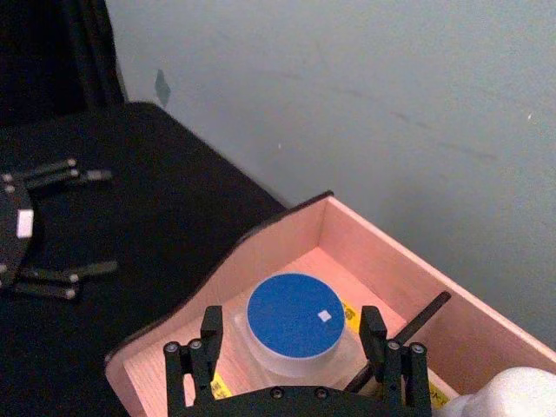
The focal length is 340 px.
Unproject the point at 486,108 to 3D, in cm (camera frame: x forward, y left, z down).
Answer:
(24.0, -14.9, -7.1)

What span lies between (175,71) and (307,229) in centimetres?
45.0

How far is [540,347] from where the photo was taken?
0.18 m

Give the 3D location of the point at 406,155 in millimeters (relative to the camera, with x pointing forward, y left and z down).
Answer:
(305, -117, -47)

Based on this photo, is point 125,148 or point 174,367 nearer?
point 174,367

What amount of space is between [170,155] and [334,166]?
0.30 meters

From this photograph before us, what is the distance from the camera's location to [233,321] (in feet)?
0.78

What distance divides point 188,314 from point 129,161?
381 millimetres

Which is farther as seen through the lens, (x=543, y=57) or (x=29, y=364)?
(x=29, y=364)

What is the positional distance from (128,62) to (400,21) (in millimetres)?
659

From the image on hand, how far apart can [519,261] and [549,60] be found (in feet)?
0.47

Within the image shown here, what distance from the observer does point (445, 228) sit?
0.30 meters

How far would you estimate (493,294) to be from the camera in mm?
292

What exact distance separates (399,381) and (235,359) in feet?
0.41

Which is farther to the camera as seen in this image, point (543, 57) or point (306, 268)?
point (306, 268)

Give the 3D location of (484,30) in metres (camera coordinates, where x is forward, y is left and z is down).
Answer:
(0.222, -0.137, -0.117)

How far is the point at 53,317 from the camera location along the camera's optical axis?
0.32 metres

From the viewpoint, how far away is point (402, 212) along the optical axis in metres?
0.33

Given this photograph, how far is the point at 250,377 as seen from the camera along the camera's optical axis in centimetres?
21.0

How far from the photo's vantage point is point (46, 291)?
0.21m

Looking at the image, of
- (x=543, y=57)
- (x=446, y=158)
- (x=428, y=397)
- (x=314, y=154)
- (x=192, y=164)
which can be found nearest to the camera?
(x=428, y=397)

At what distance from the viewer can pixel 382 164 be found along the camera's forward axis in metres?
0.33

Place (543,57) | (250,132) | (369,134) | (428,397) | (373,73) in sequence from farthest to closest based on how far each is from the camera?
1. (250,132)
2. (369,134)
3. (373,73)
4. (543,57)
5. (428,397)
